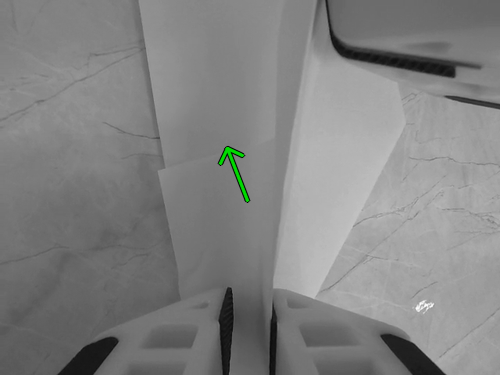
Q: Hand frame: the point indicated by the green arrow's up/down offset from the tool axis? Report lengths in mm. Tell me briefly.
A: 43 mm up relative to the gripper axis.
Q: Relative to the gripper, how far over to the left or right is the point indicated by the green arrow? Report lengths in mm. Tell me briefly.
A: It's 6 mm left.
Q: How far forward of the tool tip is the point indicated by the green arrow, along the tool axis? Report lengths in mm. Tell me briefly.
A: 19 mm forward.
